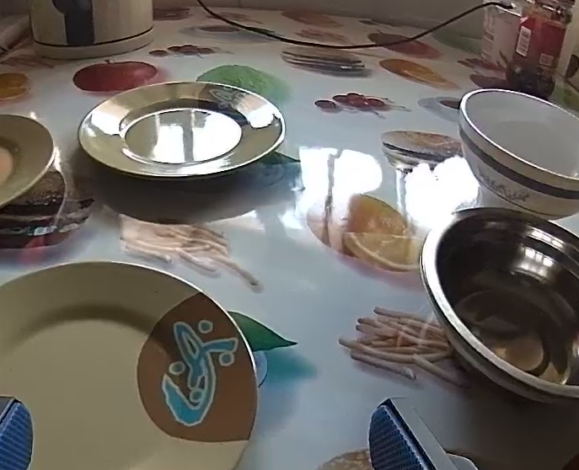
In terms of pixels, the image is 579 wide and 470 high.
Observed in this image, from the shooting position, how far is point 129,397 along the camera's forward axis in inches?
7.90

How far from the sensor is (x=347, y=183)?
354 millimetres

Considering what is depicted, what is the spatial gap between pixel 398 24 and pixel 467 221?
56.7 cm

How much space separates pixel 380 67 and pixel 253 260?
1.190 feet

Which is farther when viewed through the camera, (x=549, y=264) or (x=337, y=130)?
(x=337, y=130)

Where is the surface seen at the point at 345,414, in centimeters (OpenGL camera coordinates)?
(2.6, -7.6, -21.2)

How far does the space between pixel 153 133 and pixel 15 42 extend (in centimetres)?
43.2

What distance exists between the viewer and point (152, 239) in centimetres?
28.7

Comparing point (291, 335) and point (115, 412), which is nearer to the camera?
point (115, 412)

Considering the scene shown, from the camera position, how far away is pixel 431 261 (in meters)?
0.24

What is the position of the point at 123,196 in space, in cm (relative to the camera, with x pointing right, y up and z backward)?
(-10.4, 2.5, -31.4)

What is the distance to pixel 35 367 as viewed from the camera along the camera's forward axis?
0.670 feet

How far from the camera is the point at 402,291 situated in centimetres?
27.6

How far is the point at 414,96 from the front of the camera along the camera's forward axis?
0.50 meters

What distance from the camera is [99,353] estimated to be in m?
0.22

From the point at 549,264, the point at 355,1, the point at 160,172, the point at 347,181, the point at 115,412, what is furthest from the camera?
the point at 355,1

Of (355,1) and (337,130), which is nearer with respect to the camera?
(337,130)

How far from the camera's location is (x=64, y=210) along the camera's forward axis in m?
0.30

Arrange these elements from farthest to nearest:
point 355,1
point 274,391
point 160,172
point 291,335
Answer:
1. point 355,1
2. point 160,172
3. point 291,335
4. point 274,391

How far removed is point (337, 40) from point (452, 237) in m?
0.44

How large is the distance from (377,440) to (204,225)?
0.21m

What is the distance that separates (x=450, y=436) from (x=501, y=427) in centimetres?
2.8

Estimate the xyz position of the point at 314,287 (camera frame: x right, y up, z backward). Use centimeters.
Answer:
(1.4, -2.7, -27.1)
